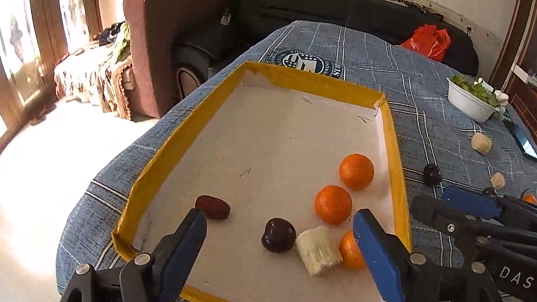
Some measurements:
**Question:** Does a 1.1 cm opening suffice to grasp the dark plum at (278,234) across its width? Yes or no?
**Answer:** no

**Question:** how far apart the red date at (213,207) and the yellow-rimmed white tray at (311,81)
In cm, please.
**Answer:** 24.4 cm

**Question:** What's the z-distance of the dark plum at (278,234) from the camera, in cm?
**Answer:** 17.0 cm

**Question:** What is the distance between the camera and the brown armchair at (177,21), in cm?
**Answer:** 111.7 cm

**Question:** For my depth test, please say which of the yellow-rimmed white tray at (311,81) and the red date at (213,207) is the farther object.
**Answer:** the yellow-rimmed white tray

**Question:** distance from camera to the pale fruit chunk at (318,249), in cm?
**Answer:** 15.8 cm

